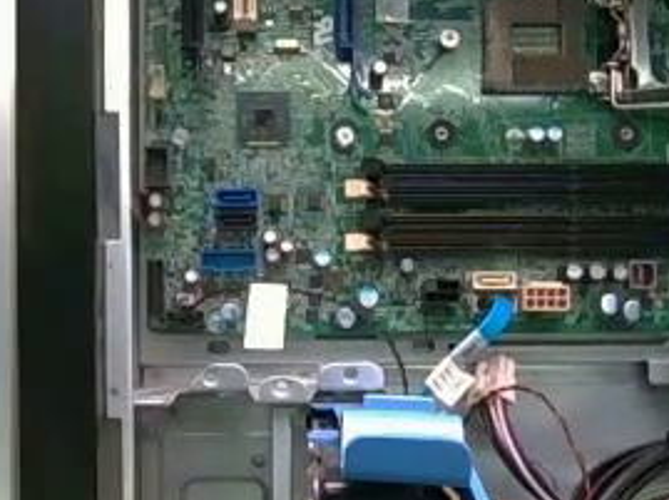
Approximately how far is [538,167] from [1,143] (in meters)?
0.223

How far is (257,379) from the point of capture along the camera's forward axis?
25.4 cm

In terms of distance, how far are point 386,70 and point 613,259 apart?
4.64 inches

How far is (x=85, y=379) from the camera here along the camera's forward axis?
0.775 feet

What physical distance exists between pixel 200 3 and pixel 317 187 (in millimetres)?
86

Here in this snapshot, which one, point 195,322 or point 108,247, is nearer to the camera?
point 108,247

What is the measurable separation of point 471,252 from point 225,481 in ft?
0.452

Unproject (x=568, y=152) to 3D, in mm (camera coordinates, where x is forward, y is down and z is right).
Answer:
(405, -38, 94)

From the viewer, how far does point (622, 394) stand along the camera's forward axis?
40.6cm

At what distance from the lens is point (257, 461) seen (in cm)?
40.2

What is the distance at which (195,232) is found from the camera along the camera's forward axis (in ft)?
1.301

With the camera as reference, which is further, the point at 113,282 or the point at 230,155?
the point at 230,155

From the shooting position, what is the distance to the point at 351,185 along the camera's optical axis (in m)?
0.396

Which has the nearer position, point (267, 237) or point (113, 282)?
point (113, 282)

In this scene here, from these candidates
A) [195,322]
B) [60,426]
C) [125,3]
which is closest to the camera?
[60,426]

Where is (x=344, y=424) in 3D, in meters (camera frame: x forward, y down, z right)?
(0.134, 0.024, 0.001)

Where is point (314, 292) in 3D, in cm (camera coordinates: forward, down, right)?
(39.5, 1.8, -0.8)

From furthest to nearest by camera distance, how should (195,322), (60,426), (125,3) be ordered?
(195,322)
(125,3)
(60,426)

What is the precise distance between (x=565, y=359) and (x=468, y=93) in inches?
4.54

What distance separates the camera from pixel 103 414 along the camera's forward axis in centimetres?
23.9

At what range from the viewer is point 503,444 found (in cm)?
37.9

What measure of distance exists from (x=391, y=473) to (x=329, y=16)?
1.018ft

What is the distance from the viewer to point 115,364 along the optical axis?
9.56 inches
